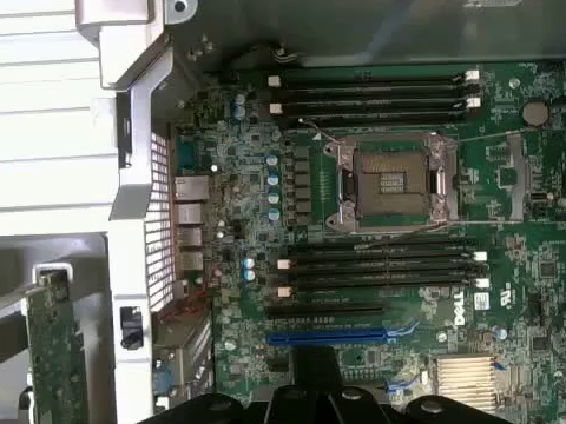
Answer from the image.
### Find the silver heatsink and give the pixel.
(471, 383)

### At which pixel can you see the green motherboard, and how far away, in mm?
(514, 319), 362 mm

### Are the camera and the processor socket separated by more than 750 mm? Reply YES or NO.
NO.

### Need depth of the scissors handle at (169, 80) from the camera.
I don't see a scissors handle.

